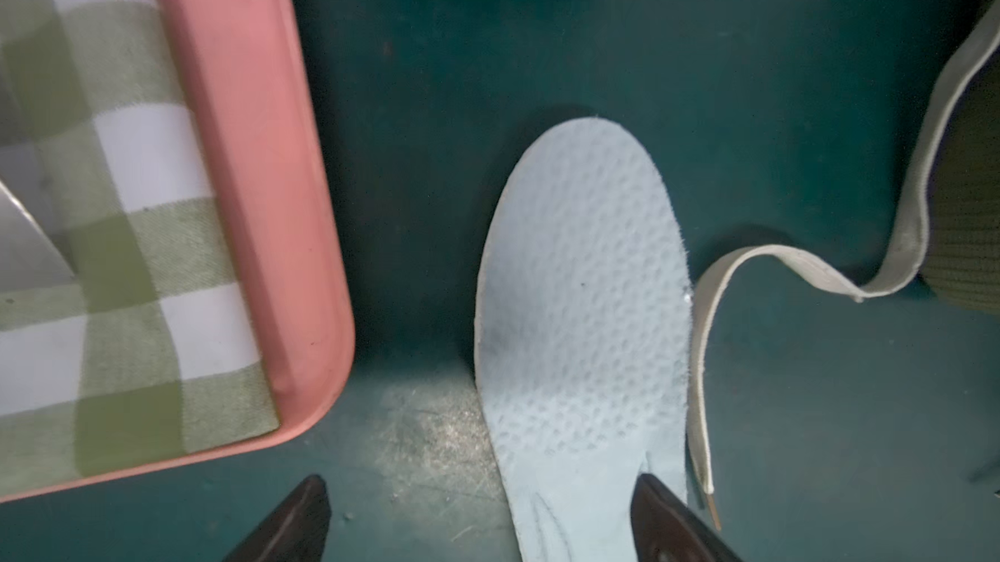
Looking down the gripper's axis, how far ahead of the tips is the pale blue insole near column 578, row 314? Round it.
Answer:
5 centimeters.
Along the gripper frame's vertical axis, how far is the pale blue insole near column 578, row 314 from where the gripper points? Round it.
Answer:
2 centimeters up.
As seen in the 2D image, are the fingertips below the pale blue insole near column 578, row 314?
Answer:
Yes.
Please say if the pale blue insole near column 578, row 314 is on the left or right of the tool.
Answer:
Right.
